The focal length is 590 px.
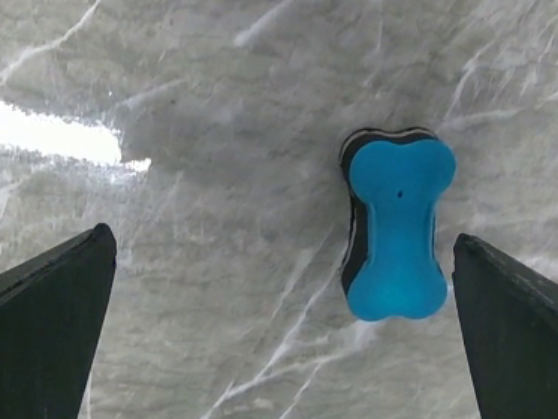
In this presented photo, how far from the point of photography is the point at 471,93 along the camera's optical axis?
0.703ft

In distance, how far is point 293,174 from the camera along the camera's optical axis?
0.725 ft

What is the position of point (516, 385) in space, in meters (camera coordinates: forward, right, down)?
(0.109, 0.045, 0.033)

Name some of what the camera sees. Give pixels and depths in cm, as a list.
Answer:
- small blue eraser [397,228]: 21.0 cm

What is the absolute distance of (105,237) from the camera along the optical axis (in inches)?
5.83

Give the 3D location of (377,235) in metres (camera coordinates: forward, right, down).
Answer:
(0.211, 0.036, 0.009)

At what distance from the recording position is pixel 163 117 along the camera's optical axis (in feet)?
0.68

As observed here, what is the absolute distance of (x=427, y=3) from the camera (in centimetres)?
20.0

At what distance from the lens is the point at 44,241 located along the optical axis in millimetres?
223

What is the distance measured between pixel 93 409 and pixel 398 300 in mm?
138

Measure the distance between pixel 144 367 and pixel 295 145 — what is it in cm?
11.3

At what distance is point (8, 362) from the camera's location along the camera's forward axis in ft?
0.33

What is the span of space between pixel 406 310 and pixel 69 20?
0.519 ft

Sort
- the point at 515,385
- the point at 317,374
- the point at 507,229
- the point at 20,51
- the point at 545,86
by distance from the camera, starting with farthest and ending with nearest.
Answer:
the point at 317,374 → the point at 507,229 → the point at 545,86 → the point at 20,51 → the point at 515,385

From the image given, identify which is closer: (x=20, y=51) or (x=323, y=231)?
(x=20, y=51)

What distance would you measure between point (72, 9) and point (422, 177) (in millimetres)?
131

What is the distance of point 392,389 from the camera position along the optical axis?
267 millimetres

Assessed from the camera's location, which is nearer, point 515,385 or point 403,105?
point 515,385
